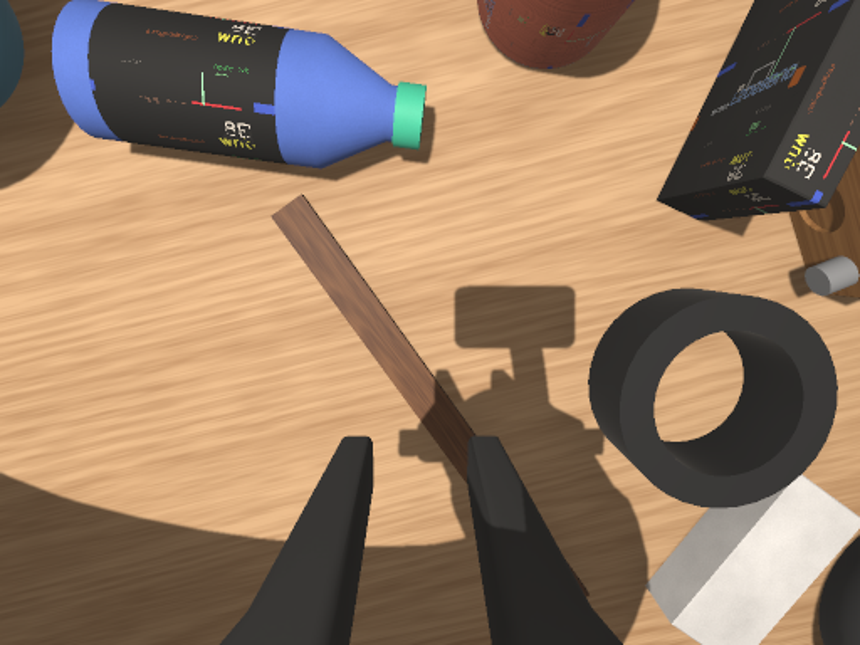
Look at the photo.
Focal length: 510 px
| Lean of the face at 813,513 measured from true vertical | 90° |
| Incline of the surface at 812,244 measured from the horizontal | 90° |
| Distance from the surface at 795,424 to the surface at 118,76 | 35.9 cm |
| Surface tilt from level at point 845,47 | 1° |
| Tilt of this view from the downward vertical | 8° |
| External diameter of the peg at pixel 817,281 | 1.7 cm |
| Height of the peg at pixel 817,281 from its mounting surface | 1.5 cm |
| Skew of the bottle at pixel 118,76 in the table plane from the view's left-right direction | 7° |
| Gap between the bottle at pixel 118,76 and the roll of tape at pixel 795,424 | 14.5 cm |
